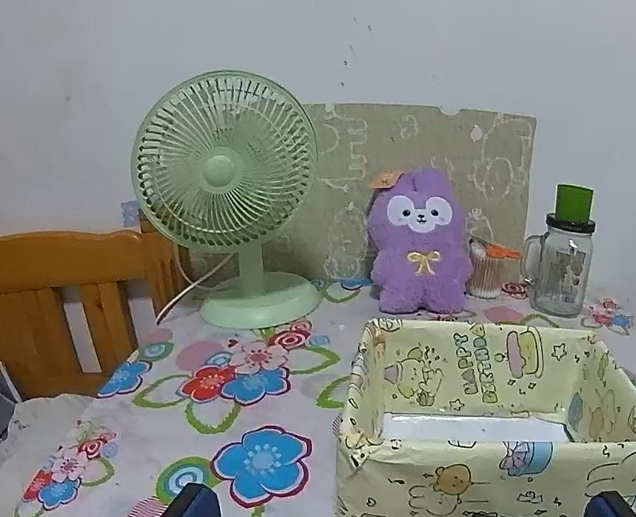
I want to know how far point <396, 129> is from the camera. Measure in cm. Digits only.
68.0
Please report the distance between the lens and the purple plush toy at <421, 255>. Measure in cm. Digits only.
59.8
Which of the yellow paper-lined box at <498, 472> or point <260, 339> is the shorter distance from the camera?
yellow paper-lined box at <498, 472>
Give me the difference in range between point <316, 255> and point <255, 299>, the first being farther. Measure in cm. Digits only.
12.7
So how far away from us is point <366, 312> in this picture (cm)? Digits only.
61.5
For this image, determine the depth of point <163, 342>. Measure in cm. Digits only.
56.3
i need the depth for point <606, 24>
Measure in cm. Digits only.
57.4
